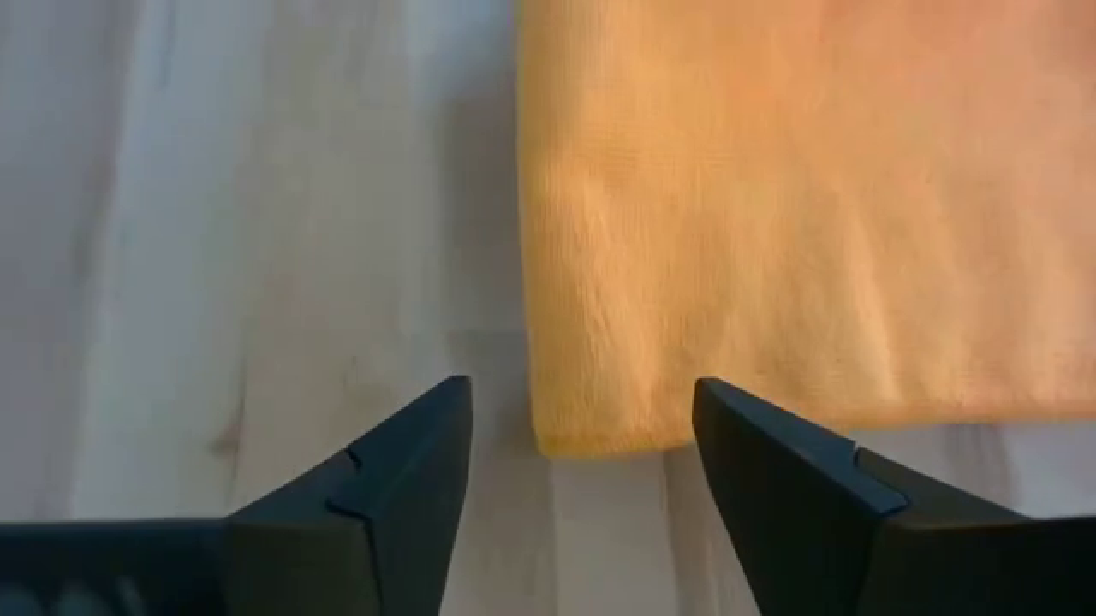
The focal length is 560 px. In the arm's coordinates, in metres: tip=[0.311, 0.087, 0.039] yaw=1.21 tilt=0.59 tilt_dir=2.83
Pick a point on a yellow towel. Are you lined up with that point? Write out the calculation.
Yellow towel: at (809, 161)
Where the gripper would land: (592, 408)
Error right in the picture ≈ 0.066 m
Error up in the picture ≈ 0.073 m
Picture right, in the arm's axes = (cos(yaw), sin(yaw)) = (cos(1.21), sin(1.21)) = (0.353, 0.936)
Picture up, in the arm's axes = (-sin(yaw), cos(yaw)) = (-0.936, 0.353)
Move = error right * picture right + error up * picture up = 0.066 * (0.353, 0.936) + 0.073 * (-0.936, 0.353) = (-0.045, 0.088) m
Goal = tip + move = (0.311, 0.087) + (-0.045, 0.088) = (0.266, 0.175) m
Length of the move = sqrt((-0.045)^2 + 0.088^2) = 0.099 m
Lined up (within 0.02 m)? 0.099 >= 0.02, so no
